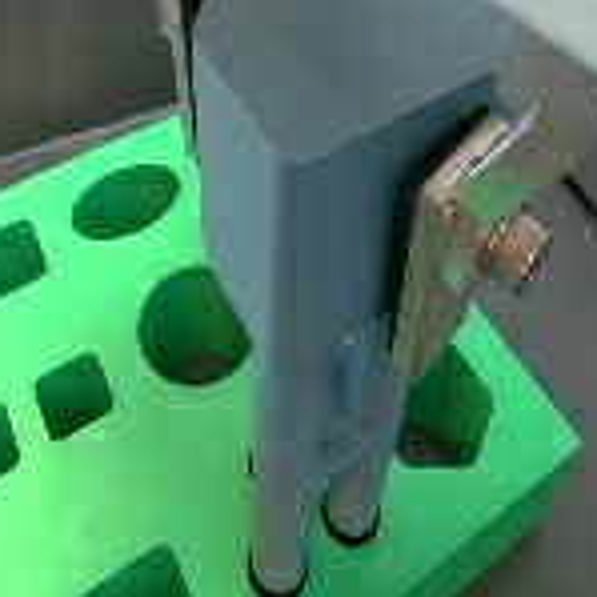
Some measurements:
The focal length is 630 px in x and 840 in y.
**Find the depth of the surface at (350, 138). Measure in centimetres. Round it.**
Approximately 11 centimetres.

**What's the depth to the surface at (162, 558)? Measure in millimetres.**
Approximately 224 millimetres.

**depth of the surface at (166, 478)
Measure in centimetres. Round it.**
Approximately 23 centimetres.

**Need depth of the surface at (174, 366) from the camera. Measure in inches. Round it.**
Approximately 12 inches.

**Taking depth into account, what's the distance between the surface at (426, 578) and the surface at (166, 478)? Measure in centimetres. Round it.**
Approximately 10 centimetres.

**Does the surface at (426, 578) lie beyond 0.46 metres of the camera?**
No.

